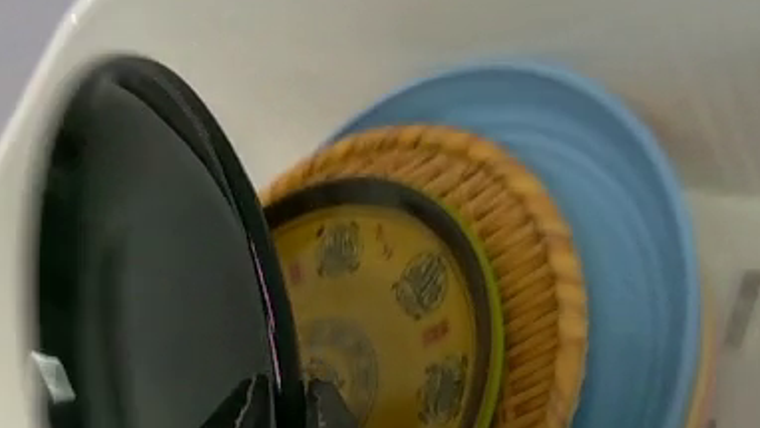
Prompt: What's the approach-axis offset to the light blue plate @ <571, 132> from the fingertips? Give it in cm. Number only.
Response: 10.9

Prompt: What lateral correction lines the TCP up with the light blue plate @ <571, 132>? Give it in cm.
Response: 8.2 right

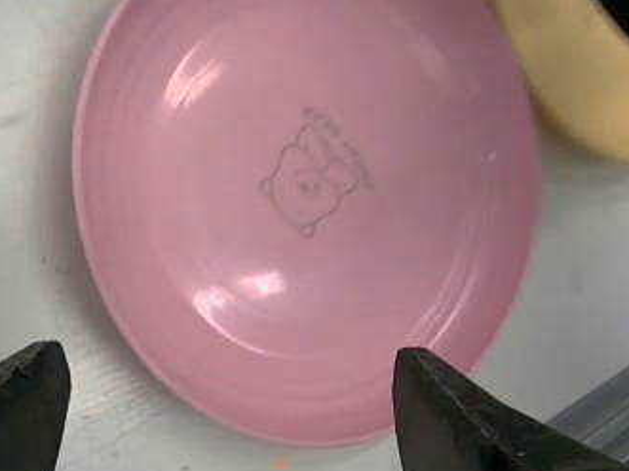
Prompt: What's the approach-axis offset to the pink plate @ <308, 181> from the fingertips? Give it in cm. Number only.
Response: 13.3

Prompt: What lateral correction lines the TCP up with the pink plate @ <308, 181>? Give it in cm.
Response: 2.6 right

